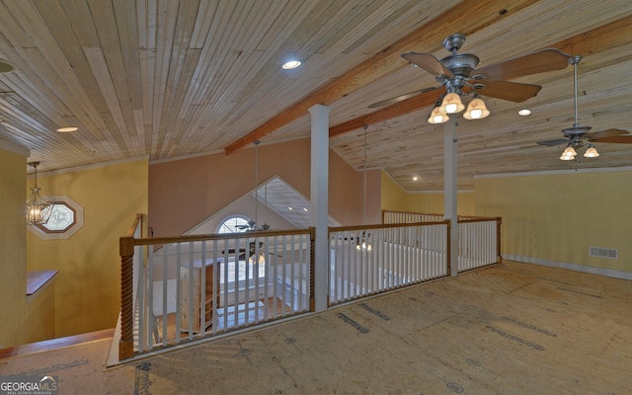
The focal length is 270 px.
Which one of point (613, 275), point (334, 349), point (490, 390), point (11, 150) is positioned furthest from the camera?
point (613, 275)

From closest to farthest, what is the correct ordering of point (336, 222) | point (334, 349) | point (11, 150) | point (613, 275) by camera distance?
point (334, 349) → point (11, 150) → point (613, 275) → point (336, 222)

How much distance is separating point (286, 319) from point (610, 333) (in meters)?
3.37

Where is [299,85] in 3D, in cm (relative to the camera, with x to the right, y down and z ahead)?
(-17, -117, 280)

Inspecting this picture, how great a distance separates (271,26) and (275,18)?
8 centimetres

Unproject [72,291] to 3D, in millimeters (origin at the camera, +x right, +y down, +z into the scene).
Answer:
(-4522, 1752, 4973)

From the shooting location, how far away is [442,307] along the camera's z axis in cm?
338

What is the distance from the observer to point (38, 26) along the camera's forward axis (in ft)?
3.67

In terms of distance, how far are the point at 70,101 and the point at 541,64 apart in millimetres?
3222

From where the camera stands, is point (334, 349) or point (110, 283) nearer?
point (334, 349)

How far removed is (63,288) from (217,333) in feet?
14.3

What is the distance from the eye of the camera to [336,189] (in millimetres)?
7922

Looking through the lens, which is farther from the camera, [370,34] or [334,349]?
[334,349]

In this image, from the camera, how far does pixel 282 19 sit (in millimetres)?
1476

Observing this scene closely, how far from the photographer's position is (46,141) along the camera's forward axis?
307 cm

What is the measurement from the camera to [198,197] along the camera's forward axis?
6098mm

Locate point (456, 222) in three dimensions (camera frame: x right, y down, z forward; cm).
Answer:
(247, 44, 469)

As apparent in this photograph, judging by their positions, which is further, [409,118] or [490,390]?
[409,118]

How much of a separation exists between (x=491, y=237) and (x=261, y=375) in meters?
5.21

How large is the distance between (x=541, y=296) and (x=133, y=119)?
18.4ft

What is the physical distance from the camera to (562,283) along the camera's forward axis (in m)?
4.36

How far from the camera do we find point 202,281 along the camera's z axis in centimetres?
258

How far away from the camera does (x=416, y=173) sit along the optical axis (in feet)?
24.7
